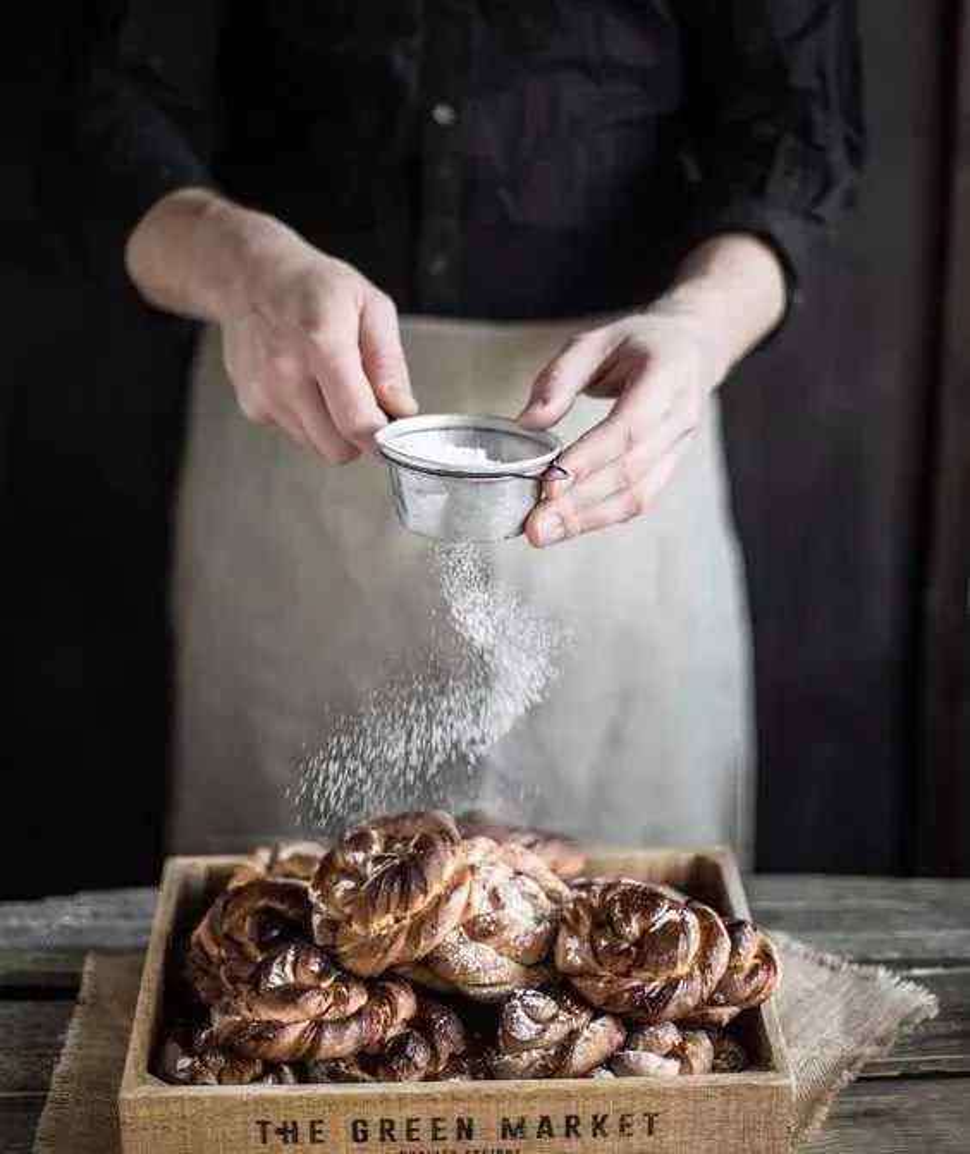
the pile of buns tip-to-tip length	1ft
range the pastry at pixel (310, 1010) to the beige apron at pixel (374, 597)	2ft
